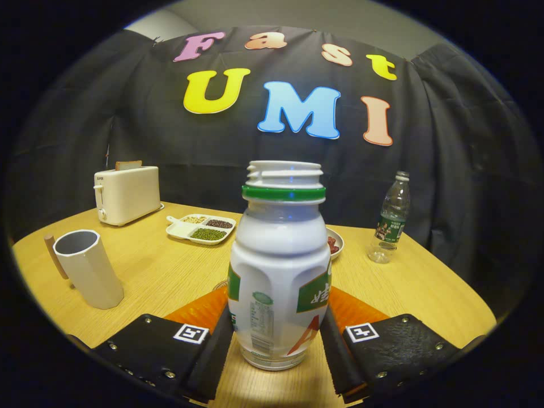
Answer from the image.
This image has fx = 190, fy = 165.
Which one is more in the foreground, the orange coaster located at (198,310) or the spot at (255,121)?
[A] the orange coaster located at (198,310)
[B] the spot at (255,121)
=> A
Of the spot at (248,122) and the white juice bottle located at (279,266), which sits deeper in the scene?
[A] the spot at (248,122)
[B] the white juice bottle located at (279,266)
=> A
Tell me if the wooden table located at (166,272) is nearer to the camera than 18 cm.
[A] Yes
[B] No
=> B
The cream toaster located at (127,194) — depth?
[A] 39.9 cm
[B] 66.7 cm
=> A
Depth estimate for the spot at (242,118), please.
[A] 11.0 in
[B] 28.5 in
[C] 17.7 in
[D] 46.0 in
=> B
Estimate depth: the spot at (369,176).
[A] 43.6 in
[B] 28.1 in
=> B
